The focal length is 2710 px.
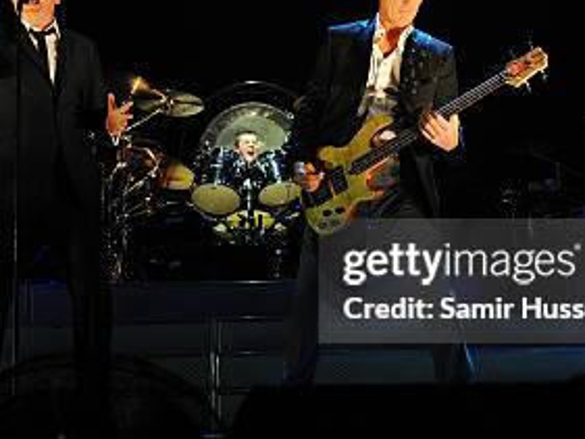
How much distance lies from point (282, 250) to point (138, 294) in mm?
4768

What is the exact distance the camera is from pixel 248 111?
22344mm

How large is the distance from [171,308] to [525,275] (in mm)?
2176

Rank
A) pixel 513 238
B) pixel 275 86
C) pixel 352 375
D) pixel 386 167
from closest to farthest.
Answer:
pixel 386 167 → pixel 352 375 → pixel 513 238 → pixel 275 86

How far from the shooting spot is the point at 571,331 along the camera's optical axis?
1487 centimetres

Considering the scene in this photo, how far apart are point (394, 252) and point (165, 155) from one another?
987 cm

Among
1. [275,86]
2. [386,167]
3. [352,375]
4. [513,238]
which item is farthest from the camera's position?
[275,86]

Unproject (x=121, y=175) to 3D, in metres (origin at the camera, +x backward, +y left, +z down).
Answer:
(-20.23, 1.28, -0.33)

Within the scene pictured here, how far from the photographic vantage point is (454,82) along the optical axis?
11299mm

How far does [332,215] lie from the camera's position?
11116 millimetres

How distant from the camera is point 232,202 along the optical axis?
69.3ft

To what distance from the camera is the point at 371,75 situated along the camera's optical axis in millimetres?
11341

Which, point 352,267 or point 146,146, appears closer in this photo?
point 352,267

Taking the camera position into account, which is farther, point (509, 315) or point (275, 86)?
point (275, 86)

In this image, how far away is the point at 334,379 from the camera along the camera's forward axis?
1386 centimetres

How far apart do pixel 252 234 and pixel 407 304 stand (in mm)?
8334

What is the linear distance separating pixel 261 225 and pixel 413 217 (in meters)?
10.2

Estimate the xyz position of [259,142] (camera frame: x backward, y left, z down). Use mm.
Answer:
(-22025, 271, -626)

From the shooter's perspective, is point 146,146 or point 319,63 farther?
point 146,146

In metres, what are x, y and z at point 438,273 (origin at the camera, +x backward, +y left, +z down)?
(-12.40, -0.66, 0.25)

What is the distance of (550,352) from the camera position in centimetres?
1389

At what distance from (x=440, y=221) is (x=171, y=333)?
386 cm

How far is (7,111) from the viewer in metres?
11.2
